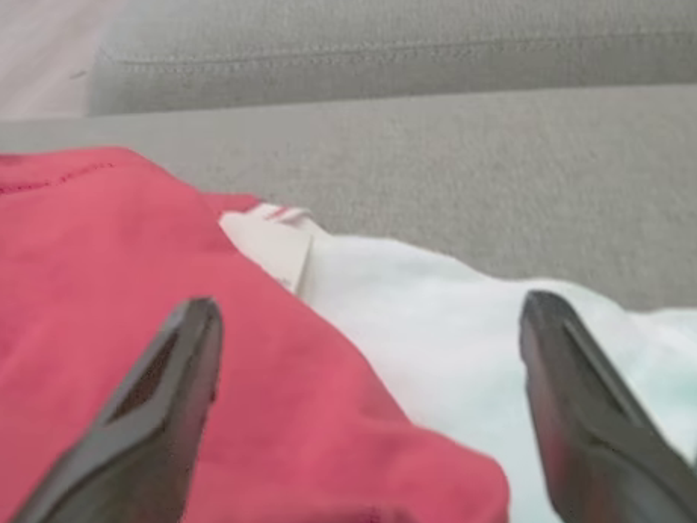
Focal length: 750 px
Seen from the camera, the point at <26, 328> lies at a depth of 17.7 cm.
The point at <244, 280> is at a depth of 17.3 cm.
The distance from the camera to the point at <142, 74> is 49.2 cm.
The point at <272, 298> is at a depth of 16.6 cm.
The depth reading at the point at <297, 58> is 47.0 cm.
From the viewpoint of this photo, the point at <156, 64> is 49.0 cm away.
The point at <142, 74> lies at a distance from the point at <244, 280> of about 36.1 cm.
